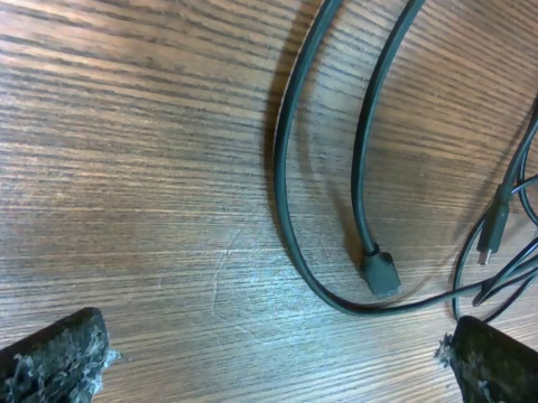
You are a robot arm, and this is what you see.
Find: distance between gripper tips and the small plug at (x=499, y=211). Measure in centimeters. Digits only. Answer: 14.2
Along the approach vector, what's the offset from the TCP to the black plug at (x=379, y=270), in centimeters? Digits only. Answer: 5.8
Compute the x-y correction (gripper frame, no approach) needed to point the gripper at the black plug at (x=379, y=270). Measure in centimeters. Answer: 4.2 to the right / 2.4 down
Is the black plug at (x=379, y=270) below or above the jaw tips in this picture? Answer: above
